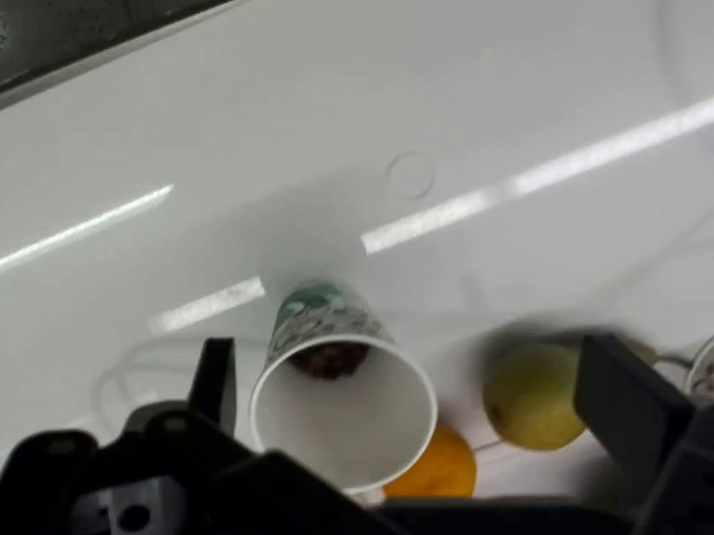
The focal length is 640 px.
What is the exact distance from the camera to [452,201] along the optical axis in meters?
0.39

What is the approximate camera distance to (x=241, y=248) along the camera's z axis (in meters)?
0.38

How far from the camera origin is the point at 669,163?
397mm

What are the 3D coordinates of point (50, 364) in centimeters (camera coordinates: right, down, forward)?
(-19.8, 6.3, 39.2)

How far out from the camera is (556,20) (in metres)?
0.36

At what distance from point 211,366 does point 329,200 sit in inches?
9.90

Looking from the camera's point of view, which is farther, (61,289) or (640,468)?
(61,289)

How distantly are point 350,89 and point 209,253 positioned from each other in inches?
4.98

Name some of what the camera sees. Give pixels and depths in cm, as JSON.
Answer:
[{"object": "counter", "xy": [510, 70], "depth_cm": 37.0}]

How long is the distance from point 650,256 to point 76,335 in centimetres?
36.1

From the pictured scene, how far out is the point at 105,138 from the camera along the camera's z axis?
0.35 meters

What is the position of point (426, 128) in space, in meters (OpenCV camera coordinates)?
(0.039, -0.079, 0.374)

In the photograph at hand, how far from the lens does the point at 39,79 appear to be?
0.35m

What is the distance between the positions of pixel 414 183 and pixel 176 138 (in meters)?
0.14

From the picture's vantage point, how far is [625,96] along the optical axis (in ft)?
1.25

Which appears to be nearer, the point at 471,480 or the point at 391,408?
the point at 391,408

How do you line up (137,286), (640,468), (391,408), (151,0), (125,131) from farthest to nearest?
(151,0)
(137,286)
(125,131)
(391,408)
(640,468)

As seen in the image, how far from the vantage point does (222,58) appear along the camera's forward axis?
1.144 ft
